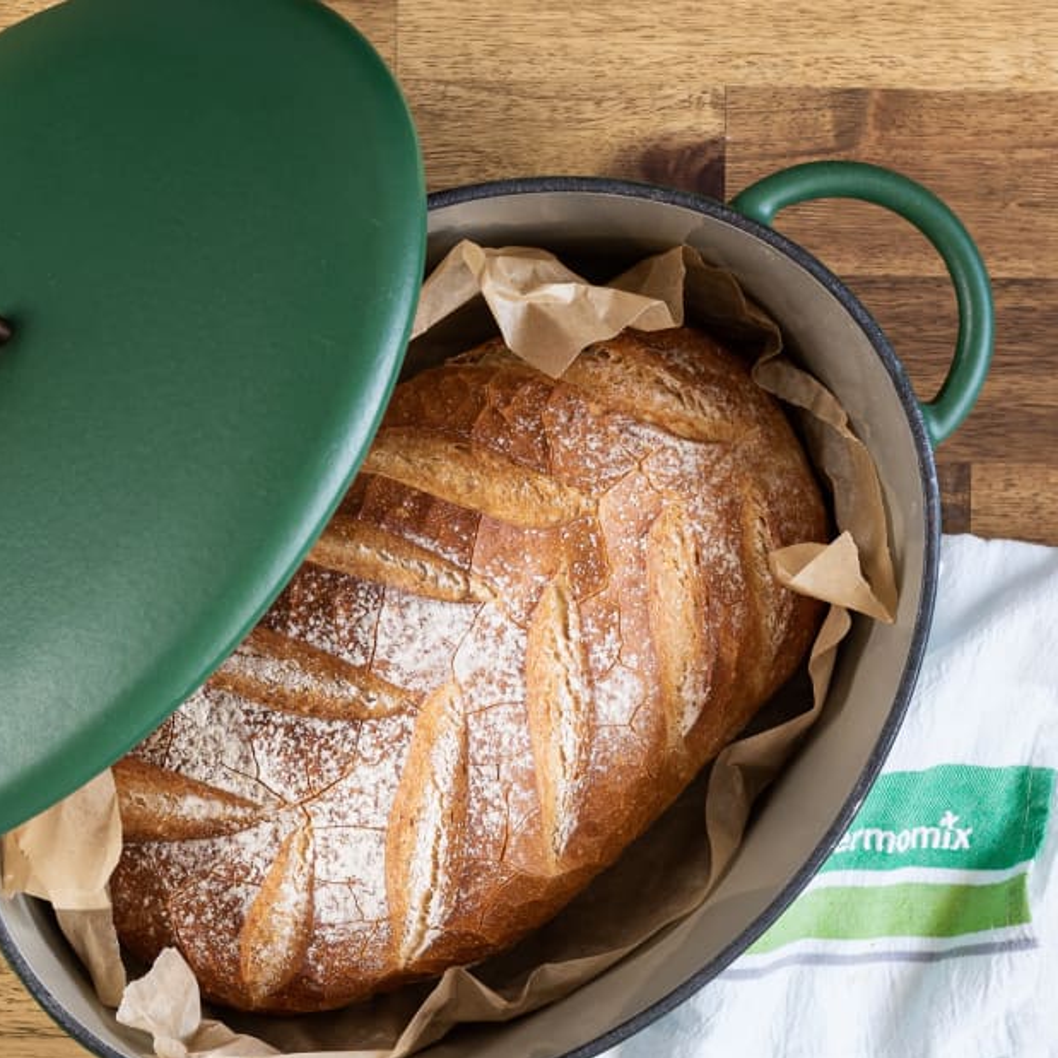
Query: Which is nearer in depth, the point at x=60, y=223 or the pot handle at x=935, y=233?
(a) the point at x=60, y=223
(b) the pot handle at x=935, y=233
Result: a
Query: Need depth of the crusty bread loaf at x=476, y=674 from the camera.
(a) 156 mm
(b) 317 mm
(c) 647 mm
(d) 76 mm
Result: c
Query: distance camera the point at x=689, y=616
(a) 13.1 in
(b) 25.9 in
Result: b
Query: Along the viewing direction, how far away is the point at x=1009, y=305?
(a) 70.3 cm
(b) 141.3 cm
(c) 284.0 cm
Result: a
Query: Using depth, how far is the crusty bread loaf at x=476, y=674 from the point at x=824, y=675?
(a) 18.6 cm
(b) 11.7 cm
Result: b
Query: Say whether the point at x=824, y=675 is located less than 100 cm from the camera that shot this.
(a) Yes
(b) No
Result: a
